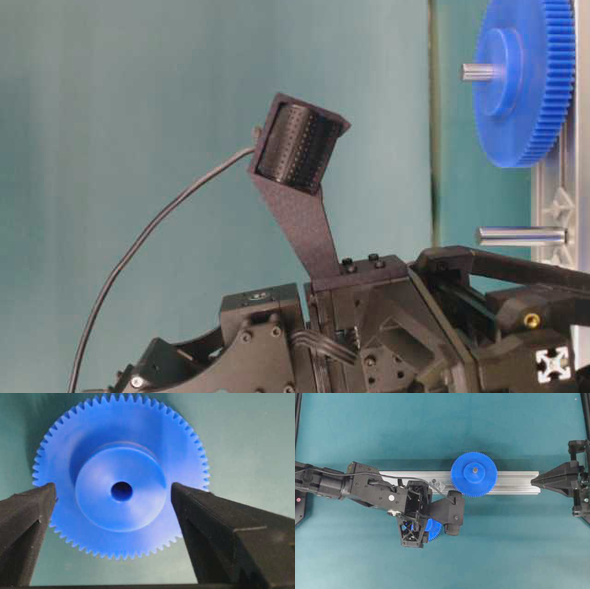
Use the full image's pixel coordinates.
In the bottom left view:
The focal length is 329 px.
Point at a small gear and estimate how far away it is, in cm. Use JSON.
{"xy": [121, 473], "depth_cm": 17.8}
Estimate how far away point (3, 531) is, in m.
0.11
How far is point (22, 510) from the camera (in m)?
0.12
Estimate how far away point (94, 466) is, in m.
0.18
